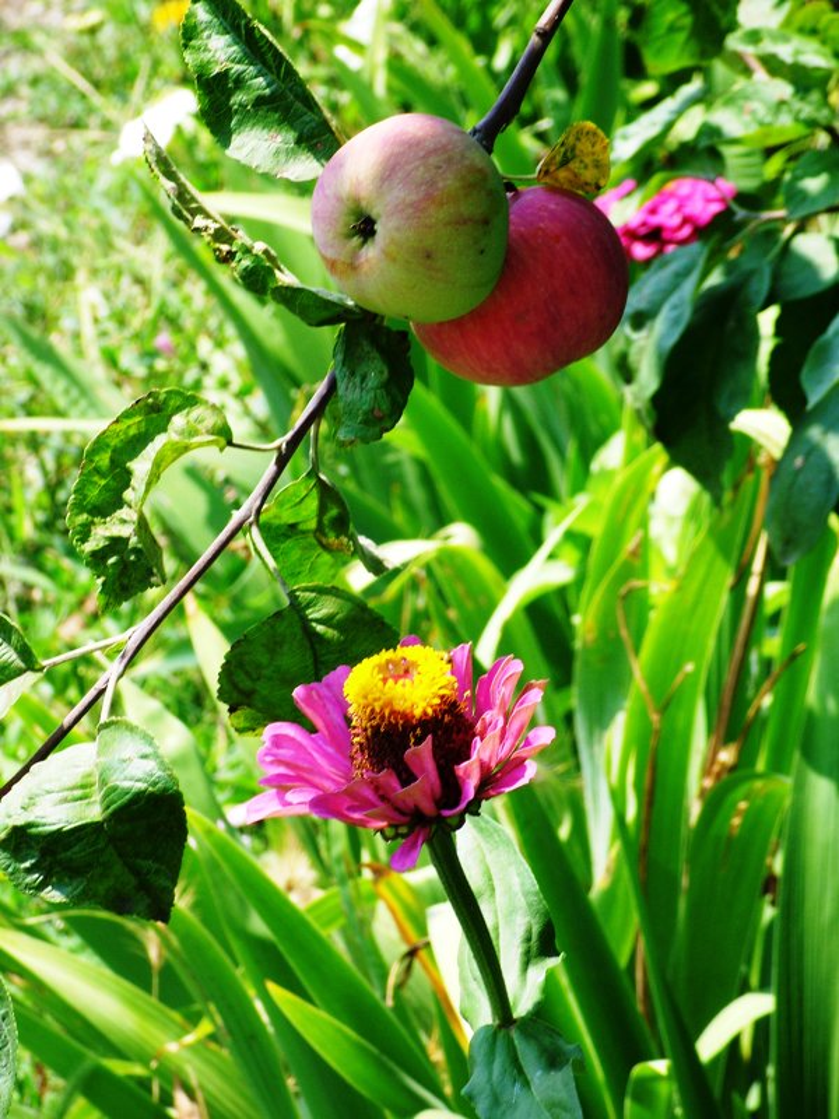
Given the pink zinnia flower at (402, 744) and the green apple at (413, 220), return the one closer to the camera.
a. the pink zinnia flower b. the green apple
b
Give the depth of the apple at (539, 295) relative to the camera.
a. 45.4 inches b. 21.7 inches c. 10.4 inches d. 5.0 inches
b
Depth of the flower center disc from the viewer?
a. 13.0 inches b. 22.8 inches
b
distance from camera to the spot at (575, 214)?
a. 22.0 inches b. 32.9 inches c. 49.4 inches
a
